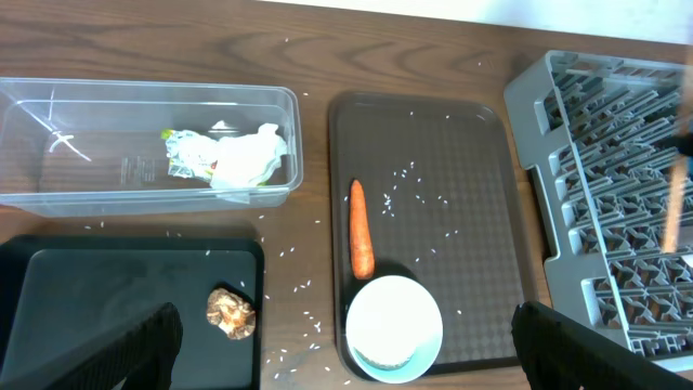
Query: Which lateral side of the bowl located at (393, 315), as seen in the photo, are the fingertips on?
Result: left
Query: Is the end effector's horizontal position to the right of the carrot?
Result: nope
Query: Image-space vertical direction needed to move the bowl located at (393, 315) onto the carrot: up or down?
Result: up
